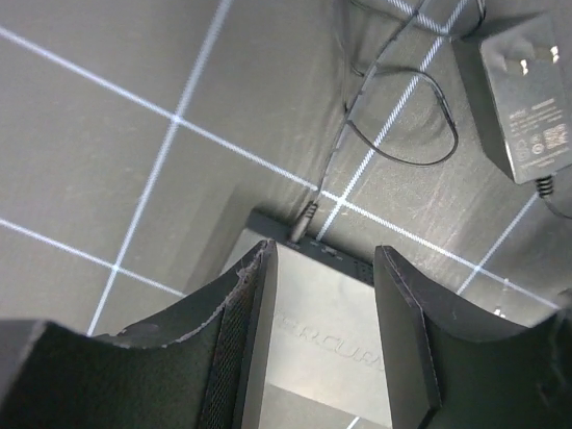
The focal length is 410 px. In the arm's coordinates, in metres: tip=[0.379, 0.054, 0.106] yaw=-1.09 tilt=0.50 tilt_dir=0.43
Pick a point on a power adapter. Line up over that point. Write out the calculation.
Power adapter: pixel (525, 100)
Going straight down, the gripper lands at: (321, 172)
Offset right in the image ≈ 0.091 m
Offset up in the image ≈ 0.047 m
Image right, in the arm's axes = (cos(yaw), sin(yaw)) = (cos(-1.09), sin(-1.09)) = (0.462, -0.887)
Image up, in the arm's axes = (-sin(yaw), cos(yaw)) = (0.887, 0.462)
Move = offset right × image right + offset up × image up = 0.091 × (0.462, -0.887) + 0.047 × (0.887, 0.462) = (0.084, -0.059) m
Target = tip + move = (0.379, 0.054) + (0.084, -0.059) = (0.463, -0.005) m
Length of the move = √(0.084² + (-0.059)²) = 0.103 m
Lined up to begin with (within 0.02 m)? 0.103 ≥ 0.02, so no
